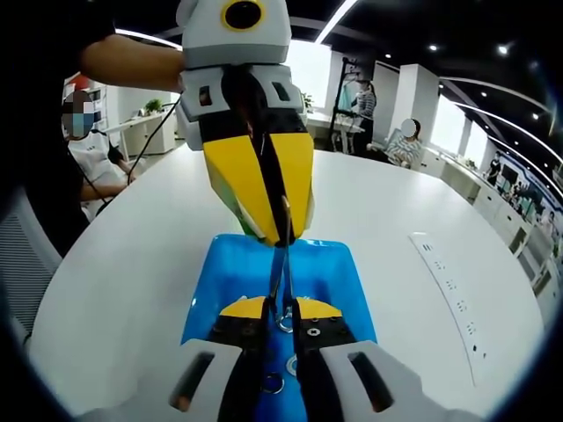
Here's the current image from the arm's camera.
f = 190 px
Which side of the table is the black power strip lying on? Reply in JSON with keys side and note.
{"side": "right", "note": "the power strip is white, not black"}

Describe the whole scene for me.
A wide-angle view looks across a white table in a bright room with a dark ceiling, with a gripper's black and yellow fingers at the bottom. Another grey and yellow gripper reaches down from the top over a blue bin with a few ring-shaped items in it. A power strip lies on the right of the table, and several people are in the background.

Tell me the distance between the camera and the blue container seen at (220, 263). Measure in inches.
Its depth is about 6.2 inches.

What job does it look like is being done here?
Handling small ring-shaped parts with two grippers

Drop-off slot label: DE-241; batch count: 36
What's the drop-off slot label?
DE-241

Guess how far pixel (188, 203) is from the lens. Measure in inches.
Approximately 11.1 inches.

